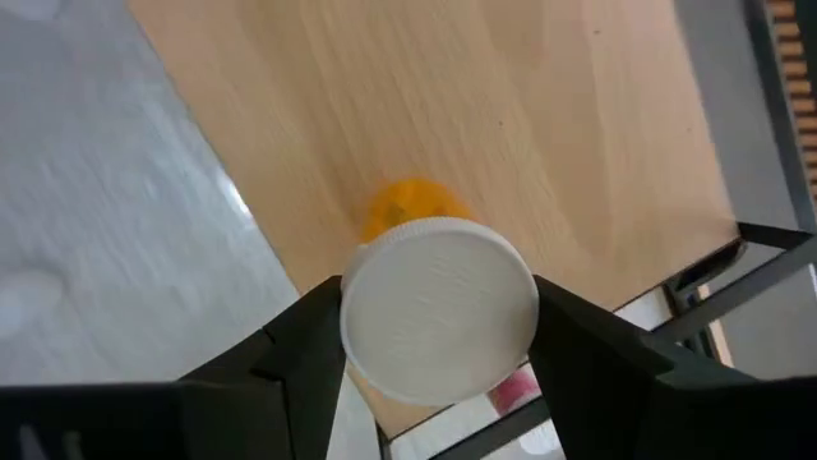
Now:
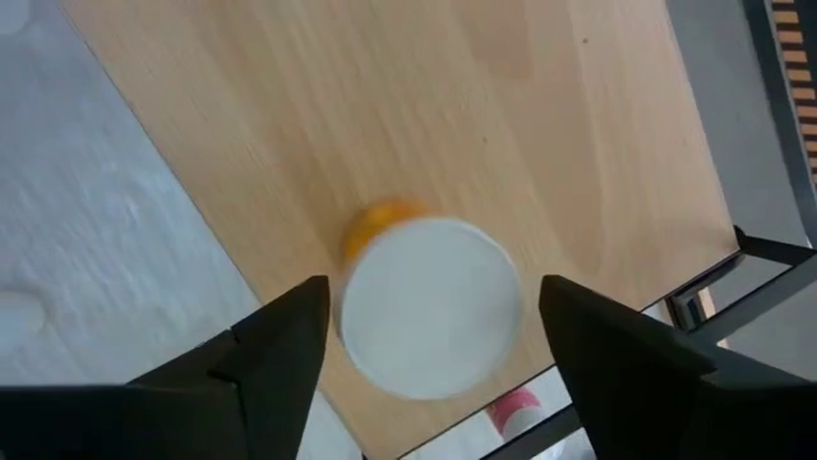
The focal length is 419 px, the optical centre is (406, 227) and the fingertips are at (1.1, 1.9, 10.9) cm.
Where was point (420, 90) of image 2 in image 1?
[443, 74]
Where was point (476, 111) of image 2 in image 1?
[494, 96]
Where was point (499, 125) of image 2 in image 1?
[515, 110]
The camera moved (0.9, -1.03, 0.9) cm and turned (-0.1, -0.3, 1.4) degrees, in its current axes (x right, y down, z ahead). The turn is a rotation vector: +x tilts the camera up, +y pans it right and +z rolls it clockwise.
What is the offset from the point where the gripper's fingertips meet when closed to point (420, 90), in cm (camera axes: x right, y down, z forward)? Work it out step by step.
Same point in image 1: (443, 74)
Lens distortion: small
Corrected for the turn = (443, 74) rotated by (0.1, 0.3, -1.4) degrees = (441, 72)
Parallax in x = 441 - 420 = 21 px
Pixels from centre = 441 - 406 = 35 px
Depth = (focal length * move right - pixels from centre * move ahead) / parallax = (419 * 0.9 - 35 * 0.9) / 21 = (377.1 - 31.5) / 21 = 345.6 / 21 = 16.5 cm
Right of the camera = (x - centre x) * depth / focal length = (420 - 406) * 16.5 / 419 = 0.6 cm
Down from the camera = (y - centre y) * depth / focal length = (90 - 227) * 16.5 / 419 = -5.4 cm
Offset = (right, down, depth) - fingertips = (0.6, -5.4, 16.5) - (1.1, 1.9, 10.9) = (-0.5, -7.3, 5.6) cm
Between the fingers? no
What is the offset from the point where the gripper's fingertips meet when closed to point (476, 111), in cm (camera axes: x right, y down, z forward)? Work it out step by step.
Same point in image 1: (494, 96)
Lens distortion: small
Corrected for the turn = (494, 96) rotated by (0.1, 0.3, -1.4) degrees = (493, 93)
Parallax in y = 93 - 111 = -18 px
Pixels from centre = 93 - 227 = -134 px
Depth = (focal length * move down - pixels from centre * move ahead) / parallax = (419 * (-1.03) - (-134) * 0.9) / (-18) = (-431.57 - (-120.6)) / (-18) = -310.97 / (-18) = 17.3 cm
Right of the camera = (x - centre x) * depth / focal length = (476 - 406) * 17.3 / 419 = 2.9 cm
Down from the camera = (y - centre y) * depth / focal length = (111 - 227) * 17.3 / 419 = -4.8 cm
Offset = (right, down, depth) - fingertips = (2.9, -4.8, 17.3) - (1.1, 1.9, 10.9) = (1.8, -6.7, 6.4) cm
Between the fingers? no
